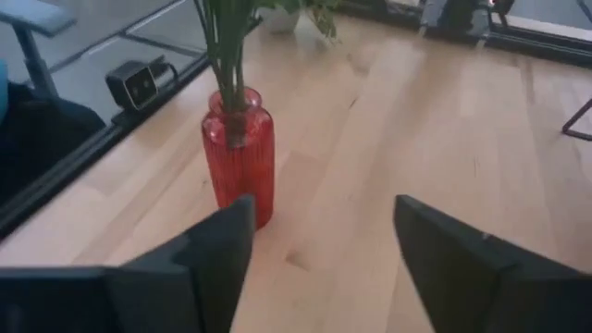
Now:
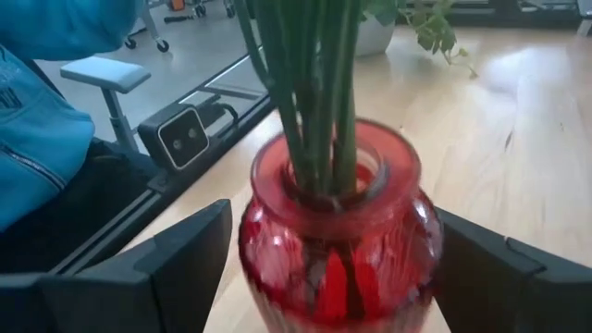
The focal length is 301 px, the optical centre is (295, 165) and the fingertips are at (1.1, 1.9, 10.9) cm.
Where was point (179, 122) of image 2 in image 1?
[138, 76]
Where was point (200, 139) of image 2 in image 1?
[151, 88]
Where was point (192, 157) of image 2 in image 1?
[146, 101]
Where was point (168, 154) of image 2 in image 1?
[130, 98]
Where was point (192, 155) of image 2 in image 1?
[145, 100]
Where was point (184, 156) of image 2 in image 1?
[139, 100]
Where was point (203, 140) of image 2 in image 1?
[153, 89]
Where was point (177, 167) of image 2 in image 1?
[136, 108]
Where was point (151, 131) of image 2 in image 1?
[117, 81]
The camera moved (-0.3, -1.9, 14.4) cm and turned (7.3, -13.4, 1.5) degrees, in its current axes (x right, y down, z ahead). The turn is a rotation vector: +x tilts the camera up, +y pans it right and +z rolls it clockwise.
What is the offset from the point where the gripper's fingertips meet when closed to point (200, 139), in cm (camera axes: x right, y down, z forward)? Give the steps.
Match in image 1: (151, 88)
Lens distortion: small
With the camera's turn undone = (151, 88) rotated by (-7.3, 13.4, -1.5) degrees = (231, 135)
Disparity in x = 231 - 200 = 31 px
Pixels from centre = 231 - 295 = -64 px
Depth = (focal length * move right - pixels from centre * move ahead) / disparity = (301 * (-0.3) - (-64) * 14.4) / 31 = (-90.3 - (-921.6)) / 31 = 831.3 / 31 = 26.8 cm
Right of the camera = (x - centre x) * depth / focal length = (200 - 295) * 26.8 / 301 = -8.5 cm
Down from the camera = (y - centre y) * depth / focal length = (139 - 165) * 26.8 / 301 = -2.3 cm
Offset = (right, down, depth) - fingertips = (-8.5, -2.3, 26.8) - (1.1, 1.9, 10.9) = (-9.6, -4.2, 15.9) cm
Would closing now pinch that exact spot? no
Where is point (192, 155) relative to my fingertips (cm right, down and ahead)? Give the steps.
Match in image 1: (145, 100)
Lens distortion: small
With the camera's turn undone = (145, 100) rotated by (-7.3, 13.4, -1.5) degrees = (226, 146)
Disparity in x = 226 - 192 = 34 px
Pixels from centre = 226 - 295 = -69 px
Depth = (focal length * move right - pixels from centre * move ahead) / disparity = (301 * (-0.3) - (-69) * 14.4) / 34 = (-90.3 - (-993.6)) / 34 = 903.3 / 34 = 26.6 cm
Right of the camera = (x - centre x) * depth / focal length = (192 - 295) * 26.6 / 301 = -9.1 cm
Down from the camera = (y - centre y) * depth / focal length = (155 - 165) * 26.6 / 301 = -0.9 cm
Offset = (right, down, depth) - fingertips = (-9.1, -0.9, 26.6) - (1.1, 1.9, 10.9) = (-10.2, -2.8, 15.7) cm
Would closing now pinch that exact spot? no
